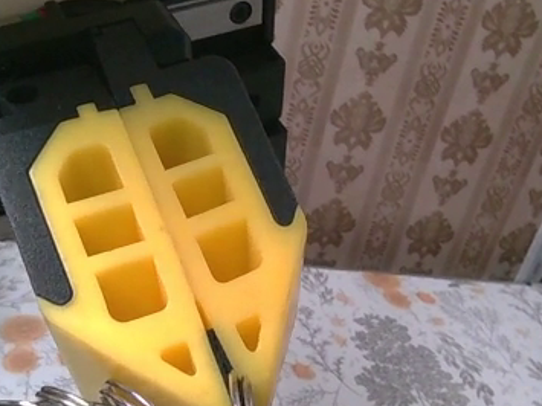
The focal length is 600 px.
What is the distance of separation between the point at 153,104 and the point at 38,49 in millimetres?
29

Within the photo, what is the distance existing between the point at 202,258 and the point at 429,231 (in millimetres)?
731

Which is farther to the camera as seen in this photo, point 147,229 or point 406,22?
point 406,22

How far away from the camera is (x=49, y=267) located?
0.101 m

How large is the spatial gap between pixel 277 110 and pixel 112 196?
0.075 m

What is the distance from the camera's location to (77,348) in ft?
0.327

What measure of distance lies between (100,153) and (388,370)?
0.493 metres

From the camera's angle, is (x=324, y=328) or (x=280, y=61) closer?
(x=280, y=61)

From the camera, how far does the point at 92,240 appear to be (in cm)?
10.9

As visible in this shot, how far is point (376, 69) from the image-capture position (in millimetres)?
690

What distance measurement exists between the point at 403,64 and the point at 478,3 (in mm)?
99

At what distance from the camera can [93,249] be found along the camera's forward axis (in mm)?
109

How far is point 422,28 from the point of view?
678mm

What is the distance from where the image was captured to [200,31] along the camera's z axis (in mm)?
153

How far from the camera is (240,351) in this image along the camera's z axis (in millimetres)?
102

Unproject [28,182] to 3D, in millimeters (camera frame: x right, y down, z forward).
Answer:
(-45, -4, 108)

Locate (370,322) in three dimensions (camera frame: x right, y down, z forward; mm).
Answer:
(103, 125, 618)

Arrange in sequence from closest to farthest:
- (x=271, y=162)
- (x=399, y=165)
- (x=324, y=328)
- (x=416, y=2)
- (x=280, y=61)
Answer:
(x=271, y=162), (x=280, y=61), (x=324, y=328), (x=416, y=2), (x=399, y=165)

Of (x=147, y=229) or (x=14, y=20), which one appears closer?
(x=147, y=229)

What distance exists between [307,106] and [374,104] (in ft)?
0.261

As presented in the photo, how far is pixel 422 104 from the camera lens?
0.719 meters

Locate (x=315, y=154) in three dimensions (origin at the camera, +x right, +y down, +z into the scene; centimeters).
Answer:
(5.2, -5.6, 72.4)

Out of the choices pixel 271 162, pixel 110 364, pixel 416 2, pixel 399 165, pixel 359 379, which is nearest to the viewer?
pixel 110 364
